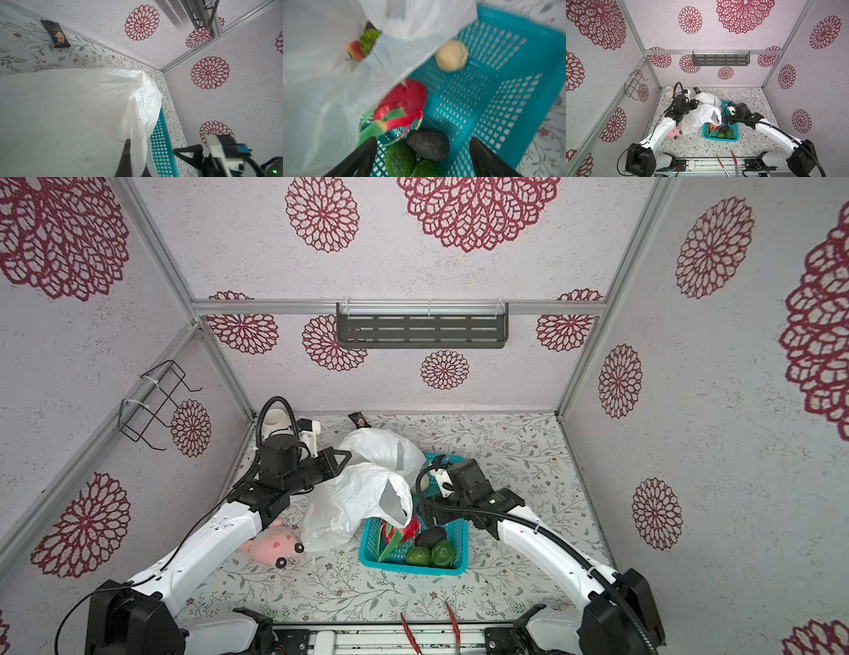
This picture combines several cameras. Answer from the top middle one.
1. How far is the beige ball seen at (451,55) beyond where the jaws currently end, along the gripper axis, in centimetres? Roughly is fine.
About 14 centimetres.
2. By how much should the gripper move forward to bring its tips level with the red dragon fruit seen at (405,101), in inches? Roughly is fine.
About 3 inches.
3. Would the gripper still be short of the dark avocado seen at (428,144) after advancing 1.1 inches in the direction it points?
Yep.
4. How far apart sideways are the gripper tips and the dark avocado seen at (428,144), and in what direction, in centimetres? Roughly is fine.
Right 1 centimetre.
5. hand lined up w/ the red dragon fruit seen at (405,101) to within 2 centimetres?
Nope.
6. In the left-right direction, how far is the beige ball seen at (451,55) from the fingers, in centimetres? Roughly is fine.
Right 6 centimetres.
